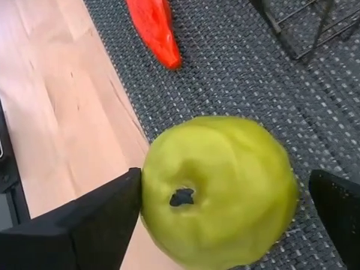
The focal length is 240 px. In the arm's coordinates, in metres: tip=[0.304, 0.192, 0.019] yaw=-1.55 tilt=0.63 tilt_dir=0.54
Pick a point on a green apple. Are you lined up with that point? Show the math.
Green apple: at (220, 190)
Where the gripper would land if it went straight down: (229, 177)
Gap right in the picture ≈ 0.002 m
Gap up in the picture ≈ -0.005 m
Picture right, in the arm's axes = (cos(yaw), sin(yaw)) = (cos(-1.55), sin(-1.55)) = (0.021, -1.000)
Picture up, in the arm's axes = (-sin(yaw), cos(yaw)) = (1.000, 0.021)
Move = gap right × picture right + gap up × picture up = 0.002 × (0.021, -1.000) + (-0.005) × (1.000, 0.021) = (-0.005, -0.002) m
Goal = tip + move = (0.304, 0.192) + (-0.005, -0.002) = (0.299, 0.190) m
Distance to move = √((-0.005)² + (-0.002)²) = 0.005 m
Lined up (within 0.02 m)? 0.005 < 0.02, so yes
